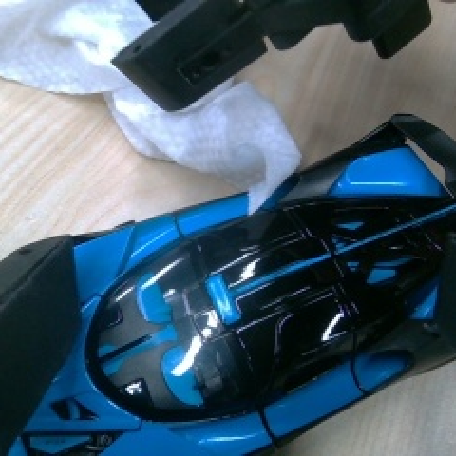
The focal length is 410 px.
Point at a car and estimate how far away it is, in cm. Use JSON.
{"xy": [257, 314], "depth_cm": 9.0}
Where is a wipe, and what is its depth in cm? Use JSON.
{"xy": [46, 42], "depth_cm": 15.7}
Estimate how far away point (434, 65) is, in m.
0.195
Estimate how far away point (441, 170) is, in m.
0.125
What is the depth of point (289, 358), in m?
0.090
